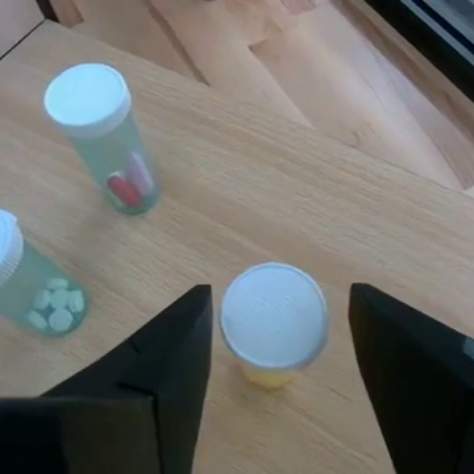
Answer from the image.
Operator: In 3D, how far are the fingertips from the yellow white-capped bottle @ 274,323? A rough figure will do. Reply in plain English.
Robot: Distance from the claw tips to the yellow white-capped bottle @ 274,323 is estimated at 1 centimeter.
